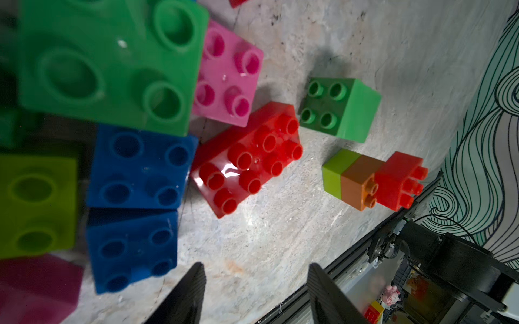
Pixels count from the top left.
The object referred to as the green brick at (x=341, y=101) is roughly 4.9cm long.
